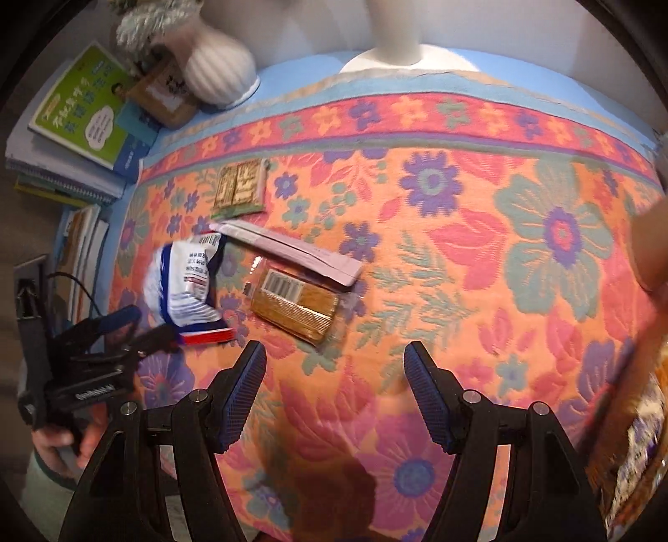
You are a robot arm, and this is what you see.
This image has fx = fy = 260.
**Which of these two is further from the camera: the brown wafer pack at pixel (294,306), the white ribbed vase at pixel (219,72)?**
the white ribbed vase

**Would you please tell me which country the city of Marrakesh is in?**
Morocco

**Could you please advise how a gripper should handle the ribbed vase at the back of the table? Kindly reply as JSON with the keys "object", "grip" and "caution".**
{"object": "ribbed vase", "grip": "hold it gently and keep it upright", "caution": "it may be breakable, so avoid squeezing hard or knocking it over"}

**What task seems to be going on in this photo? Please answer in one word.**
Grasping

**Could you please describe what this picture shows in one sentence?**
A black gripper reaches over a table with a colourful floral cloth, where several small packets lie near a vase and some stacked books.

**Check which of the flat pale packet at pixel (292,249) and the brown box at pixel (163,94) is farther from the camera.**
the brown box

